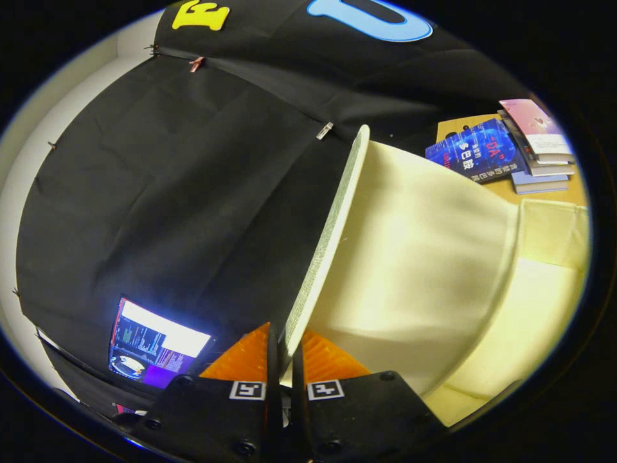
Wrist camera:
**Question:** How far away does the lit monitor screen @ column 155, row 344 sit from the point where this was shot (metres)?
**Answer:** 0.471 metres.

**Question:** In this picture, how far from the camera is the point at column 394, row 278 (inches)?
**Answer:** Approximately 6.3 inches.

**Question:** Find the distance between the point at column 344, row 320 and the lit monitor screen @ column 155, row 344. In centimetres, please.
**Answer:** I get 72.2 centimetres.

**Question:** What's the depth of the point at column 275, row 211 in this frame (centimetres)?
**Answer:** 78.1 centimetres or so.

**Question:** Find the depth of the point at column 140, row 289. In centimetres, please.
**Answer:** Around 58.4 centimetres.

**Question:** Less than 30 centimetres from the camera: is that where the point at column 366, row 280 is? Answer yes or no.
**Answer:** yes

